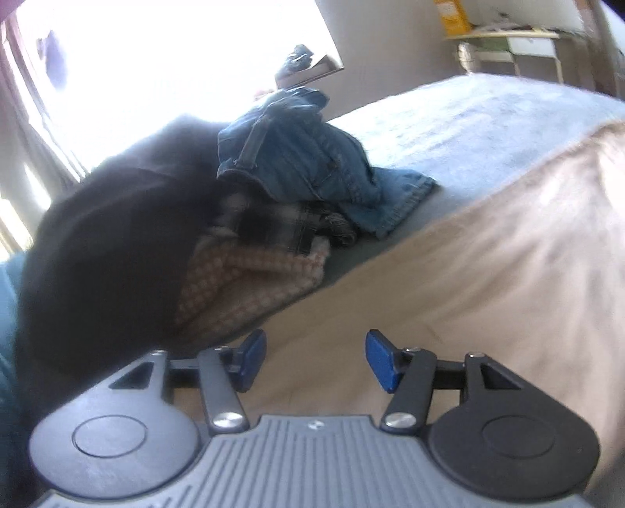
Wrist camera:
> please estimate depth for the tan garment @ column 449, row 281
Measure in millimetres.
193 millimetres
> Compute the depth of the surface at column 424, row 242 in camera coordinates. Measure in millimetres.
231 millimetres
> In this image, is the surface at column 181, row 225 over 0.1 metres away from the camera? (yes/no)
Yes
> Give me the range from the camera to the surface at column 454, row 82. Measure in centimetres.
72 centimetres
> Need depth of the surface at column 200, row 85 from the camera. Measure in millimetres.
1314 millimetres
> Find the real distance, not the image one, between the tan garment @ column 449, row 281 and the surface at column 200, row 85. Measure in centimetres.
168 centimetres
